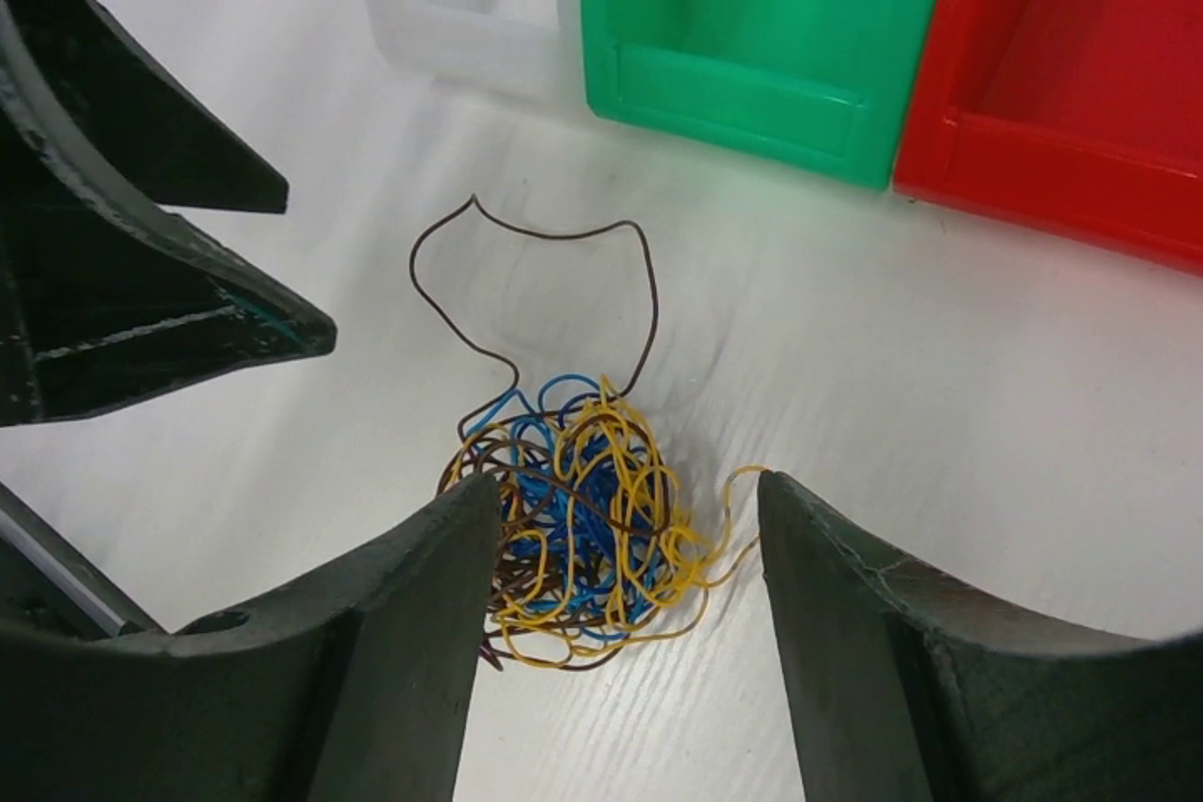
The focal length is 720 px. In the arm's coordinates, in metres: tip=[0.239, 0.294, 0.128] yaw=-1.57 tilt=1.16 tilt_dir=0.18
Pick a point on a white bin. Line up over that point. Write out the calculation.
White bin: at (490, 42)
Spot straight below the gripper: (753, 524)
Gap right in the image ~ -0.089 m
Gap up in the image ~ 0.194 m
Image right, in the arm's axes = (cos(yaw), sin(yaw)) = (cos(-1.57), sin(-1.57)) = (0.001, -1.000)
Image up, in the arm's axes = (-sin(yaw), cos(yaw)) = (1.000, 0.001)
Move = gap right * image right + gap up * image up = -0.089 * (0.001, -1.000) + 0.194 * (1.000, 0.001) = (0.194, 0.089) m
Goal = tip + move = (0.239, 0.294) + (0.194, 0.089) = (0.433, 0.383) m
Distance to move = sqrt(0.194**2 + 0.089**2) = 0.213 m
Lined up to begin with (within 0.02 m)? 0.213 >= 0.02, so no
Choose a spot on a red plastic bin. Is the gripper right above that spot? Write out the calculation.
Red plastic bin: at (1123, 124)
Spot straight below the gripper: (753, 524)
Gap right in the image ~ 0.129 m
Gap up in the image ~ 0.125 m
Image right, in the arm's axes = (cos(yaw), sin(yaw)) = (cos(-1.57), sin(-1.57)) = (0.001, -1.000)
Image up, in the arm's axes = (-sin(yaw), cos(yaw)) = (1.000, 0.001)
Move = gap right * image right + gap up * image up = 0.129 * (0.001, -1.000) + 0.125 * (1.000, 0.001) = (0.125, -0.129) m
Goal = tip + move = (0.239, 0.294) + (0.125, -0.129) = (0.364, 0.165) m
Distance to move = sqrt(0.125**2 + (-0.129)**2) = 0.180 m
Lined up (within 0.02 m)? 0.180 >= 0.02, so no
